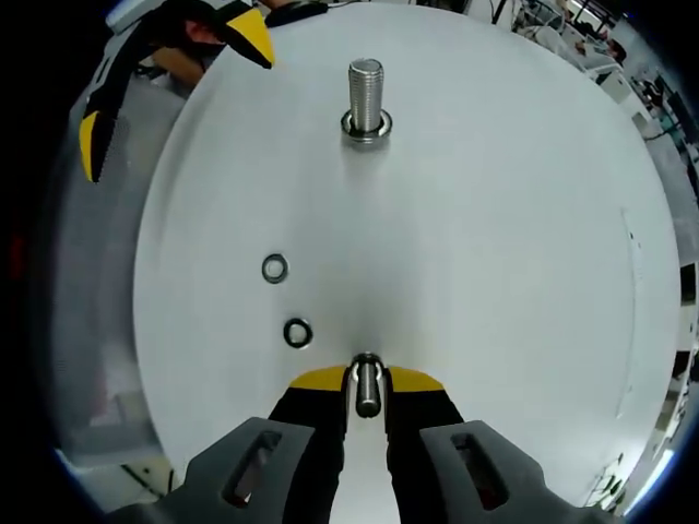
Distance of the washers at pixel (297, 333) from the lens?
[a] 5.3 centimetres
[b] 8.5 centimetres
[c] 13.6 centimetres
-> c
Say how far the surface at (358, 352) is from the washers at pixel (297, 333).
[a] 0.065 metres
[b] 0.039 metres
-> b
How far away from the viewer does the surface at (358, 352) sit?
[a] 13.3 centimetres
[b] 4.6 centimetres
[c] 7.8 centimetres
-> a
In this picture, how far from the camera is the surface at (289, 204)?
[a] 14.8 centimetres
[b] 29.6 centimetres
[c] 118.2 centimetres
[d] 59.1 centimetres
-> a
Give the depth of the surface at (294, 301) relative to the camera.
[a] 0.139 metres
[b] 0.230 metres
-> a
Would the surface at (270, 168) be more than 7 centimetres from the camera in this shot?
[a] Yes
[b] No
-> a
